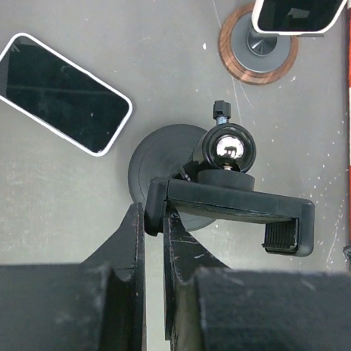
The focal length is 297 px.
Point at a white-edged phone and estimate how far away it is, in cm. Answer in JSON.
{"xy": [60, 95], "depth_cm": 32.3}
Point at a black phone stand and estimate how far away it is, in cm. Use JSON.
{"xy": [230, 200], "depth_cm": 13.0}
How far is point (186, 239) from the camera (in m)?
0.10
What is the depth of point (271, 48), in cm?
33.4
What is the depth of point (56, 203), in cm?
33.8
